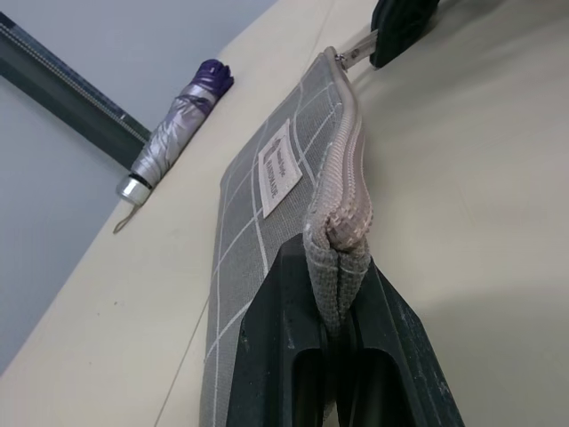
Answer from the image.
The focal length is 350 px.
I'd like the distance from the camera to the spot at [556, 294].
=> 8.5 centimeters.
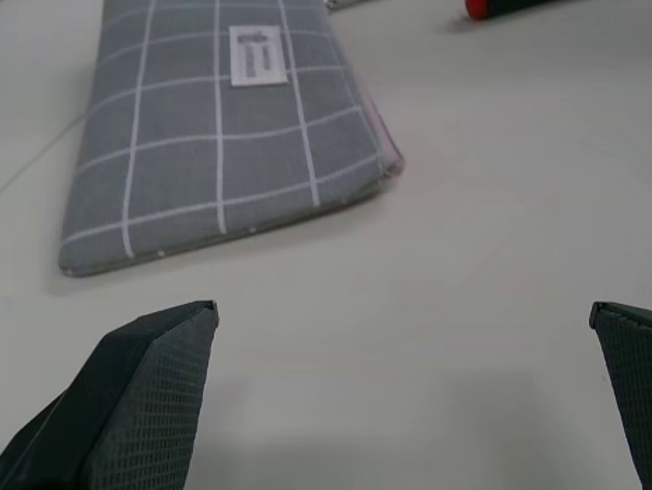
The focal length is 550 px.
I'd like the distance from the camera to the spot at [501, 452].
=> 11.1 centimeters.
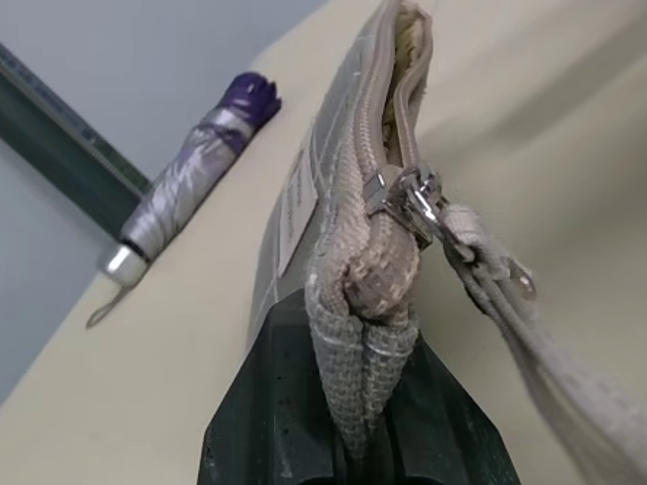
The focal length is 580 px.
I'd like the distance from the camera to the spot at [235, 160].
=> 50.9 centimeters.
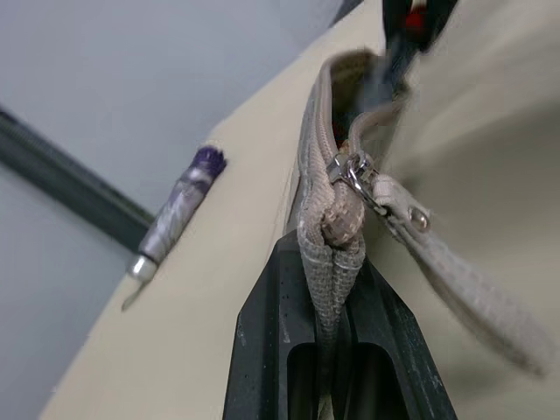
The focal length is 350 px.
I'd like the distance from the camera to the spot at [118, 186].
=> 85.7 centimeters.
